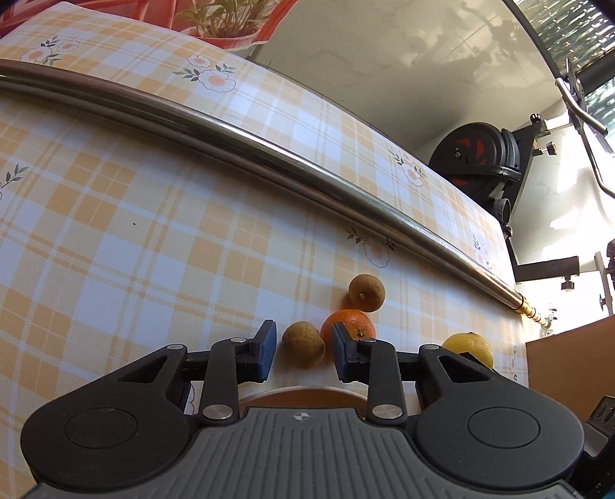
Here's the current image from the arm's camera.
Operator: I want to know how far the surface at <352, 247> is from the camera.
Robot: approx. 0.243 m
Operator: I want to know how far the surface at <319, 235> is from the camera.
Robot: approx. 0.228 m
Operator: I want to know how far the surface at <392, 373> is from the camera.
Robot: approx. 0.077 m
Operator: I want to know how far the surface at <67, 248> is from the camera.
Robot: approx. 0.126 m
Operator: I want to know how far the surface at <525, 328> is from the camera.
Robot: approx. 0.419 m
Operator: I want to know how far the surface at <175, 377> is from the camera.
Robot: approx. 0.073 m
